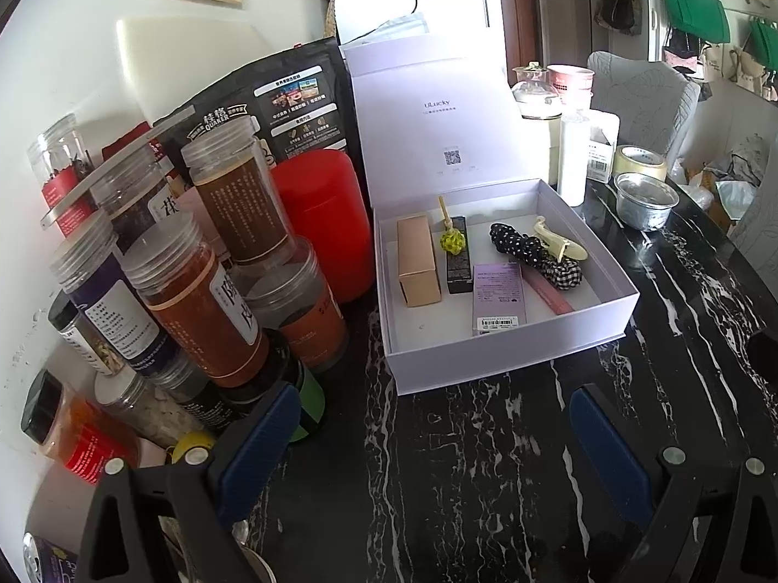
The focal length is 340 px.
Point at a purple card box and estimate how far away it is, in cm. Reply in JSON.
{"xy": [497, 295], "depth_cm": 32.2}
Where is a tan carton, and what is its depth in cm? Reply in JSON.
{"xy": [416, 263], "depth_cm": 32.7}
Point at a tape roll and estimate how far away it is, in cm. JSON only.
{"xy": [642, 162], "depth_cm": 48.1}
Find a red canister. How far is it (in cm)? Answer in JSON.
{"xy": [319, 224], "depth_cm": 29.2}
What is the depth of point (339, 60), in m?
0.330
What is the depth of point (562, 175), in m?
0.431
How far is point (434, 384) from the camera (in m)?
0.280
